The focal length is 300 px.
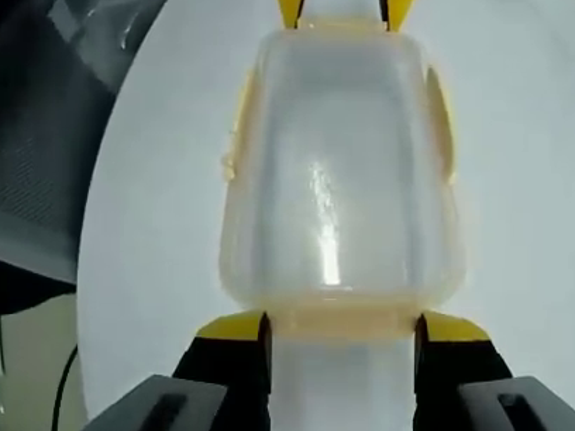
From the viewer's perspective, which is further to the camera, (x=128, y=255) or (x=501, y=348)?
(x=128, y=255)

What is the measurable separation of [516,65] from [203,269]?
375 mm

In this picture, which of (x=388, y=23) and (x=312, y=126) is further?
(x=312, y=126)

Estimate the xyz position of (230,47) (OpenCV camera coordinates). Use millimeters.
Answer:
(-67, -175, 277)

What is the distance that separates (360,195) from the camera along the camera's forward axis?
0.190 m

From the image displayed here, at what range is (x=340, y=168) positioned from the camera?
19.9 centimetres

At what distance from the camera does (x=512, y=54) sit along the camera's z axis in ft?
0.776

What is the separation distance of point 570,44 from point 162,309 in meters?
0.604

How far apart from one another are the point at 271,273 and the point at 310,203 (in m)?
0.052

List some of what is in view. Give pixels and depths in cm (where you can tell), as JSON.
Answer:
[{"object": "grey chair", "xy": [30, 109]}, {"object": "latch", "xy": [340, 323], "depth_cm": 11.6}, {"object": "clear plastic container", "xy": [340, 179]}]

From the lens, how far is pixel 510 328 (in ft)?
0.514

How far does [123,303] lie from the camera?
204 mm

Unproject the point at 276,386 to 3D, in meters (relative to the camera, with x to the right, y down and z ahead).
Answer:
(-0.011, 0.111, 0.172)

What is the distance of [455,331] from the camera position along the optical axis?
83 mm

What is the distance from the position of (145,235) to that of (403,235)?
0.625ft

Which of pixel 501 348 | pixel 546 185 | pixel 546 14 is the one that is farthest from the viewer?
pixel 546 14

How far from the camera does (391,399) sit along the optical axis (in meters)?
0.158

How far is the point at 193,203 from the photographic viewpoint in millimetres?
222
